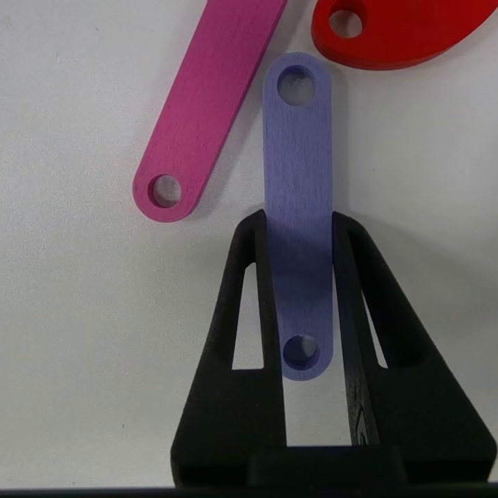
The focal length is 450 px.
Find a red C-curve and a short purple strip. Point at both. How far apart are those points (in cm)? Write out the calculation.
Red C-curve: pixel (404, 28), depth ~ 11.4 cm
Short purple strip: pixel (297, 159), depth ~ 11.2 cm
Difference in the image plane ~ 4.4 cm
Depth difference = 11.4 - 11.2 = 0.2 cm
Total distance = sqrt(difference in the image plane**2 + depth difference**2) = sqrt(4.4**2 + 0.2**2) = 4.4 cm
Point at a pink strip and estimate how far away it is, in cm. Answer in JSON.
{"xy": [203, 111], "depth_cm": 11.7}
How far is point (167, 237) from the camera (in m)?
0.128
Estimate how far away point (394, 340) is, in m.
0.088
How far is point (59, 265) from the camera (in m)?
0.129
